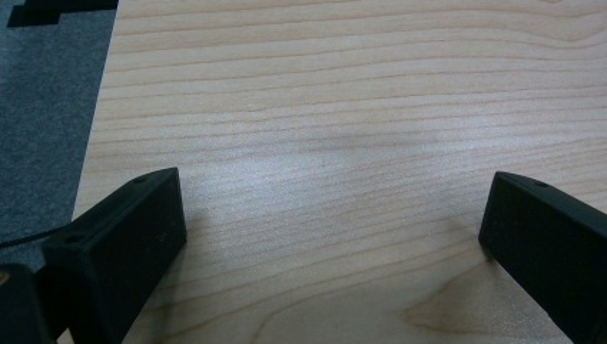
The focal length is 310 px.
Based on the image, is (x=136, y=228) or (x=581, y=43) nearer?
(x=136, y=228)

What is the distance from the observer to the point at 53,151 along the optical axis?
850 mm

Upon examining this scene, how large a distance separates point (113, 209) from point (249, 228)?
44mm

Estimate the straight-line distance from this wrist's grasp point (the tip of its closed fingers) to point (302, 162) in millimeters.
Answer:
15

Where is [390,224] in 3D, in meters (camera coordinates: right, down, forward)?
(0.028, 0.017, 0.100)

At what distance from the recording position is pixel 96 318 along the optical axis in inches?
2.20

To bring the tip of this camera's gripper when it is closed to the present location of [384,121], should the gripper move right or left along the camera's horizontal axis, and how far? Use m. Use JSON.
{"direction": "right", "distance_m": 0.021}

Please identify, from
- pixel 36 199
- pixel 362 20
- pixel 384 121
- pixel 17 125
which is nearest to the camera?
pixel 384 121

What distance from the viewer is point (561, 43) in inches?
5.16

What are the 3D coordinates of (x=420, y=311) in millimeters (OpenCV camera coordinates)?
(34, 40, 89)

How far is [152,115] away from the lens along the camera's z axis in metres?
0.12

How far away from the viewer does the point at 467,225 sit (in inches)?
3.91

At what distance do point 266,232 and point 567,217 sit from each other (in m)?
0.07

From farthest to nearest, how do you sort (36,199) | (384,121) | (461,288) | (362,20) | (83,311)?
1. (36,199)
2. (362,20)
3. (384,121)
4. (461,288)
5. (83,311)

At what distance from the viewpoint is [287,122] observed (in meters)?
0.12

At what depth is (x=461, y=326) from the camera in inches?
3.45

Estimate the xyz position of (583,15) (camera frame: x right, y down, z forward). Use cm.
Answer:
(12.4, -7.0, 13.8)

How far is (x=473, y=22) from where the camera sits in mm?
137

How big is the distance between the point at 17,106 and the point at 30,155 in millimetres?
185

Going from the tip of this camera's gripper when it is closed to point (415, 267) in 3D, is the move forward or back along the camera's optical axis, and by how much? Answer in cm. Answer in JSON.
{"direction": "back", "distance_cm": 1.9}

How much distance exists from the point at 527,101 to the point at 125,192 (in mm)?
140

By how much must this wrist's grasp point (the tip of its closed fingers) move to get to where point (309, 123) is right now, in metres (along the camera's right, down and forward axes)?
(-0.007, -0.025, 0.002)

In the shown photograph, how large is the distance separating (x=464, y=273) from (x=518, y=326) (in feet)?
0.06

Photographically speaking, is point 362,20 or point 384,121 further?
point 362,20

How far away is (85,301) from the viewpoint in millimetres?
55

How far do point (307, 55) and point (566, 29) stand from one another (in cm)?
11.4

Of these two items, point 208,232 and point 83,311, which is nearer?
point 83,311
